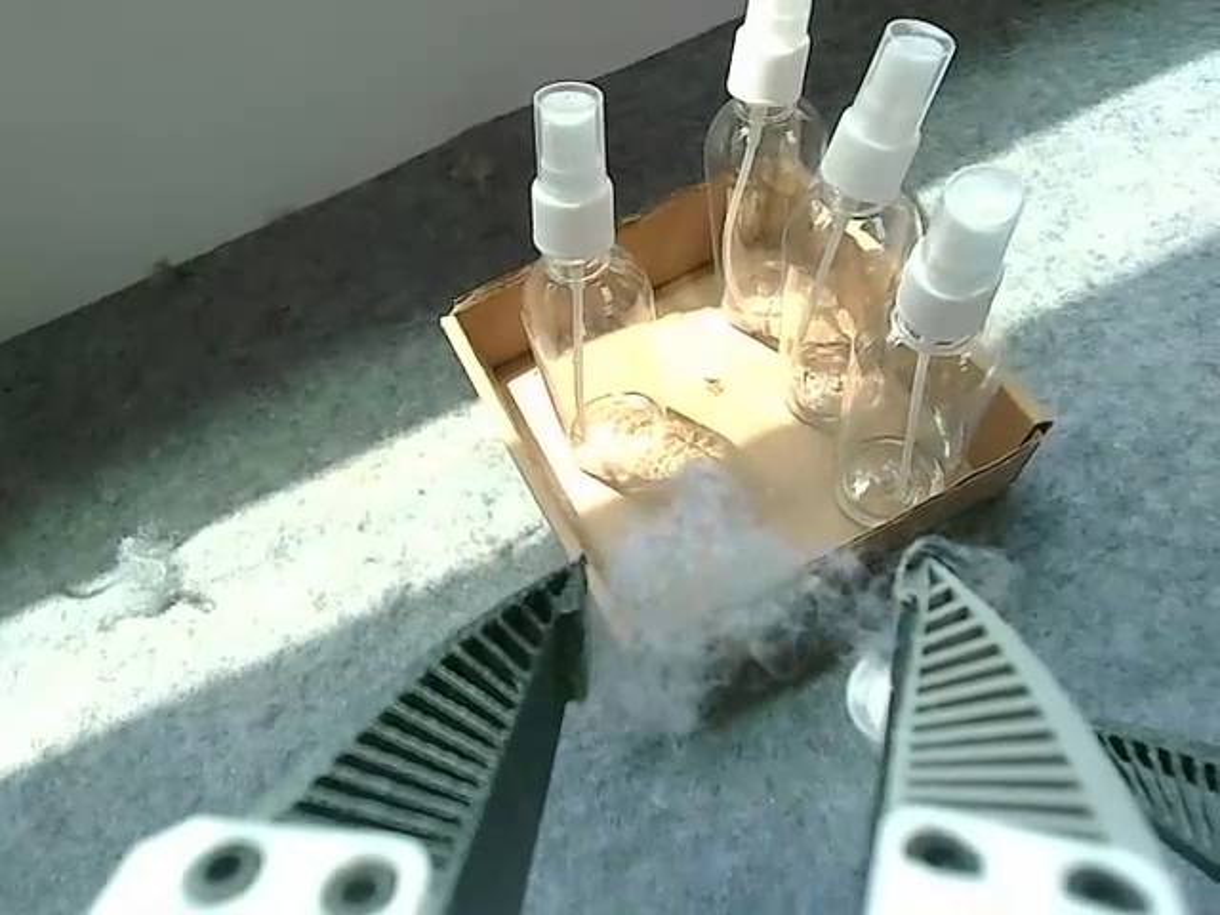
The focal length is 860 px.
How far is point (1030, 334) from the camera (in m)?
0.316
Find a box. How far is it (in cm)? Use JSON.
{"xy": [727, 389], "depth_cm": 32.2}
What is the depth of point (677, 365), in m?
0.330
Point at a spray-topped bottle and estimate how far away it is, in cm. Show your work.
Position in the image: (586, 296)
Endpoints: (524, 289), (646, 280)
Span in the image = sqrt((646 - 524)^2 + (289 - 280)^2) = 122 px
Physical span ≈ 3.5 cm
Depth = focal length * physical span / span in the image = 860 * 3.5 / 122 = 24.7 cm
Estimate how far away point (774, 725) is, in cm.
26.7
